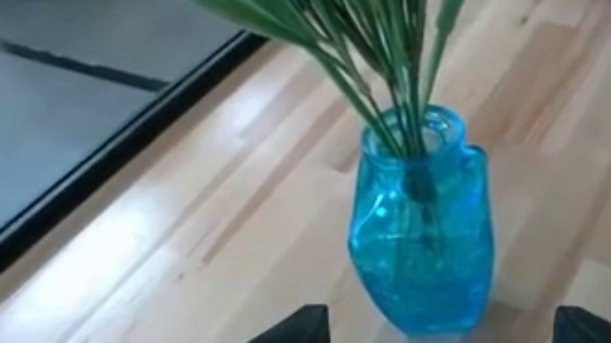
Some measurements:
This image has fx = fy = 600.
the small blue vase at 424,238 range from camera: 27.6 centimetres
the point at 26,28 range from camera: 310.3 centimetres
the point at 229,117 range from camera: 54.6 centimetres
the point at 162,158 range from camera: 52.3 centimetres
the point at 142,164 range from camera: 52.5 centimetres
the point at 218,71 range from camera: 59.7 centimetres
